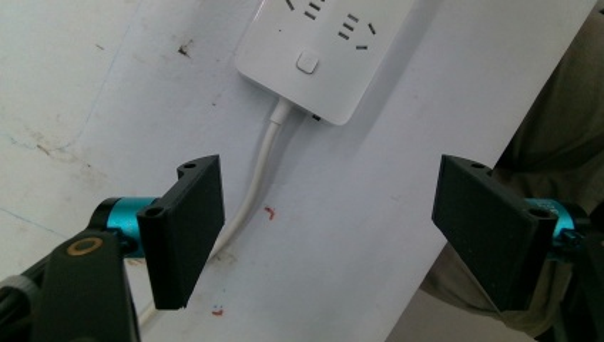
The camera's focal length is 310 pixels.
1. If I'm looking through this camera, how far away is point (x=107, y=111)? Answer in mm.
225 millimetres
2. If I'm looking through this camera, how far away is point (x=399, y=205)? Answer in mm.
254 millimetres
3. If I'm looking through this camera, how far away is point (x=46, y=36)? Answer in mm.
214 millimetres
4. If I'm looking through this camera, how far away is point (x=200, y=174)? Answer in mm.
92 millimetres
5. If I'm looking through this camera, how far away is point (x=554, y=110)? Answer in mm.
397 millimetres
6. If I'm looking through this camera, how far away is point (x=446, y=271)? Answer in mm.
387 millimetres
